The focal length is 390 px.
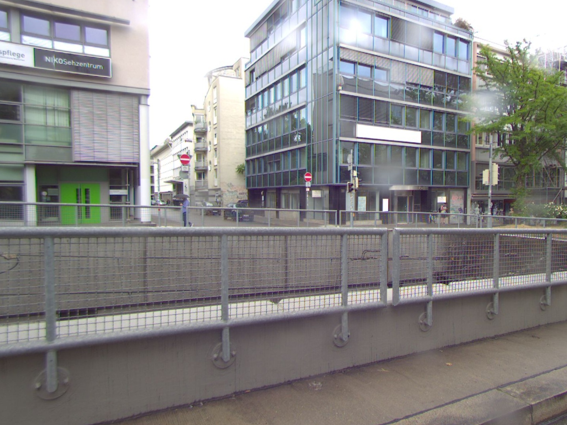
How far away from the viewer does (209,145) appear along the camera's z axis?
57564 millimetres

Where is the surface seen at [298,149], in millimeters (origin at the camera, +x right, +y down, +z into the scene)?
(1230, -4971, 31977)

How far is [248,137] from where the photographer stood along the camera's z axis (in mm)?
41719

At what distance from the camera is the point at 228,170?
54328 millimetres

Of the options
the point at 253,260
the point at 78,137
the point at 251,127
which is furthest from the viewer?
the point at 251,127

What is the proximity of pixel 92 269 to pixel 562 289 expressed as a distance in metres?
9.42

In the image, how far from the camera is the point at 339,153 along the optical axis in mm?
28009

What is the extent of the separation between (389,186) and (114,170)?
18957 mm

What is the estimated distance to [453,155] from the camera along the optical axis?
3286cm

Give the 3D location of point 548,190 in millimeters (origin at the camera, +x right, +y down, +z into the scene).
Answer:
(28424, -2307, 39901)

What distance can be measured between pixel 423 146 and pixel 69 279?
28.6m

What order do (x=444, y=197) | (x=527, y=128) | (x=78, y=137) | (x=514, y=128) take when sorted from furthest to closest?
(x=444, y=197) → (x=514, y=128) → (x=527, y=128) → (x=78, y=137)

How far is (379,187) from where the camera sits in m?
29.6

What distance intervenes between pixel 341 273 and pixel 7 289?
8827mm

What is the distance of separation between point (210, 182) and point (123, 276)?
158 feet

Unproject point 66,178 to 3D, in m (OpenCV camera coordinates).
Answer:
(-11.29, -1.71, 21.47)

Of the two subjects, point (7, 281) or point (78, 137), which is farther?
point (78, 137)

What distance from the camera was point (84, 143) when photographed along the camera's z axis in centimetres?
2047

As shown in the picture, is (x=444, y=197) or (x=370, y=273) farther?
(x=444, y=197)

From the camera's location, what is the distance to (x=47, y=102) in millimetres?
19939

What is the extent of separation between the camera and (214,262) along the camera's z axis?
35.9 feet

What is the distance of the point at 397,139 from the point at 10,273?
26.0 meters

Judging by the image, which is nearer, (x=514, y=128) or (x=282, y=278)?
(x=282, y=278)
